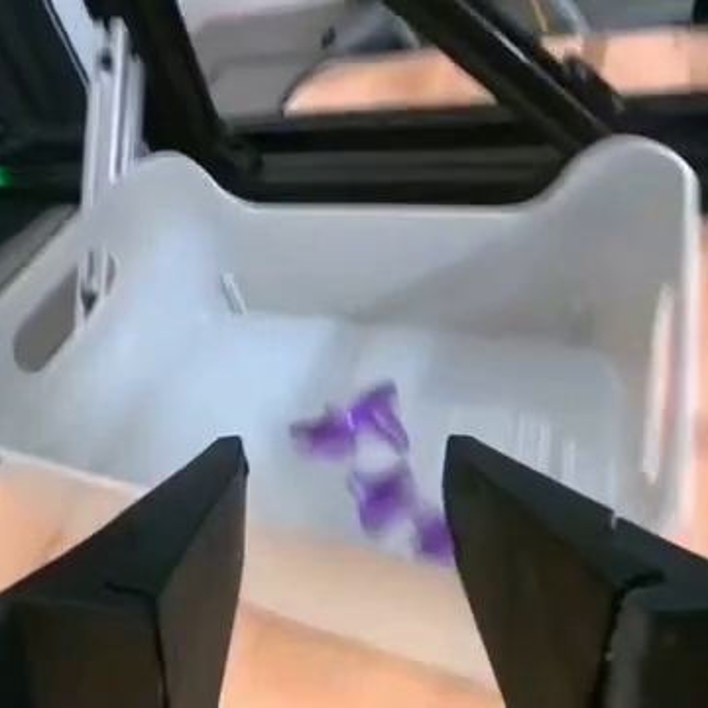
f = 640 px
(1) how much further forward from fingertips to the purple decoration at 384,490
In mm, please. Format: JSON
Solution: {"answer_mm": 85}
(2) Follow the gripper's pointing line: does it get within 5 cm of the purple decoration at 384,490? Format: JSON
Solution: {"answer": false}
